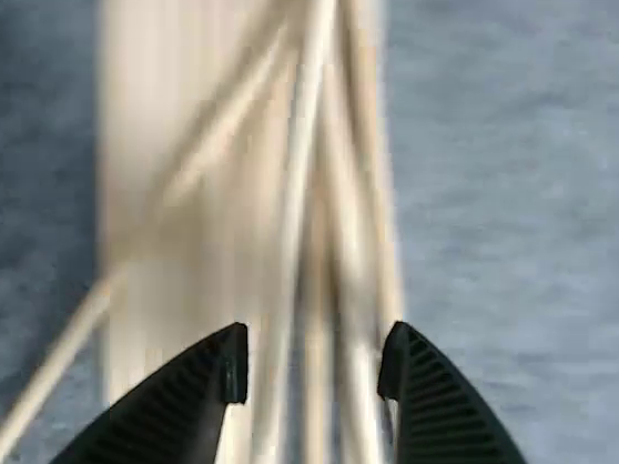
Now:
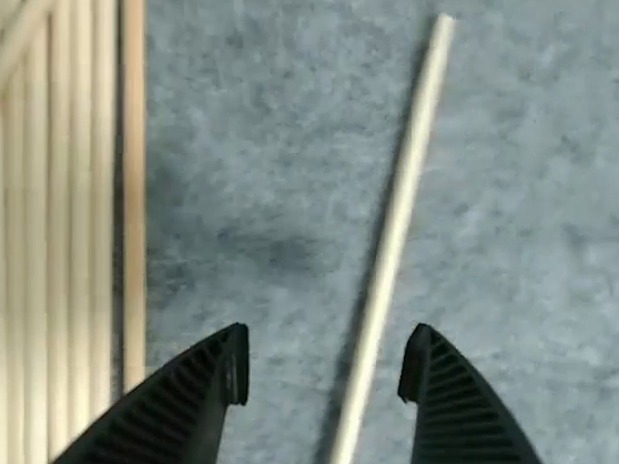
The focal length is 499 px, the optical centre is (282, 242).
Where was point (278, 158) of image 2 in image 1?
[457, 143]
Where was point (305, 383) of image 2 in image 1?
[482, 381]
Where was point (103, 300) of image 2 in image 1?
[279, 296]
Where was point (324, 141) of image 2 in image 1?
[506, 123]
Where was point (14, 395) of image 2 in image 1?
hidden
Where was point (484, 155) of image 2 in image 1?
out of view
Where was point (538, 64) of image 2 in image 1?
out of view
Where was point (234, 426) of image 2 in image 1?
hidden
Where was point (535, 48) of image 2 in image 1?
out of view
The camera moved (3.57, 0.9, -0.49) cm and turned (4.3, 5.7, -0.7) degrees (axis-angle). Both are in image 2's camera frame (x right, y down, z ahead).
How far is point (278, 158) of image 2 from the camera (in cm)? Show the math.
Match in image 1: (457, 143)
Lens distortion: small
With the camera's turn undone = (457, 143) rotated by (-4.3, -5.7, 0.7) degrees = (402, 185)
Disparity in x = 402 − 278 = 124 px
Pixels from centre = 402 − 282 = 120 px
Depth = (focal length × move right − pixels from centre × move ahead) ÷ disparity = (499 × 3.57 − 120 × (-0.49)) ÷ 124 = (1781.43 − (-58.8)) ÷ 124 = 1840.23 ÷ 124 = 14.8 cm
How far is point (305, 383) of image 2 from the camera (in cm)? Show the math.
Match in image 1: (482, 381)
Lens distortion: small
With the camera's turn undone = (482, 381) rotated by (-4.3, -5.7, 0.7) degrees = (428, 419)
Disparity in x = 428 − 305 = 123 px
Pixels from centre = 428 − 282 = 146 px
Depth = (focal length × move right − pixels from centre × move ahead) ÷ disparity = (499 × 3.57 − 146 × (-0.49)) ÷ 123 = (1781.43 − (-71.54)) ÷ 123 = 1852.97 ÷ 123 = 15.1 cm
